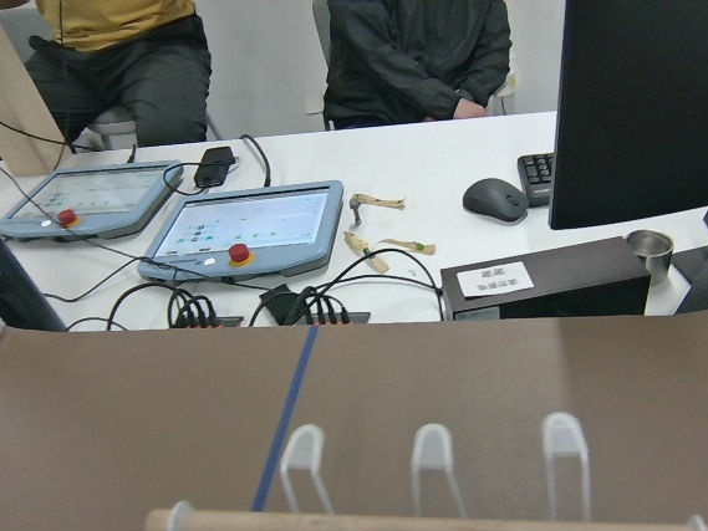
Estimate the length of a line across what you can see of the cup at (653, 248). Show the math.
Real span ≈ 6.2 cm
Endpoints: (642, 230), (668, 274)
Apparent span = √((668 - 642)² + (274 - 230)²) = 51 px
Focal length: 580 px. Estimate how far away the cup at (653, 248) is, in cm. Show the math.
Distance = focal length · real span / apparent span = 580 · 6.2 / 51 = 70.5 cm
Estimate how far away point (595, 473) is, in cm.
43.2
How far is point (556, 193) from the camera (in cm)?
58.2
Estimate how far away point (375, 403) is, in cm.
51.2
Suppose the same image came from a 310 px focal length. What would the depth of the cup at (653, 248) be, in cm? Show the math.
Distance = focal length · real span / apparent span = 310 · 6.2 / 51 = 37.7 cm
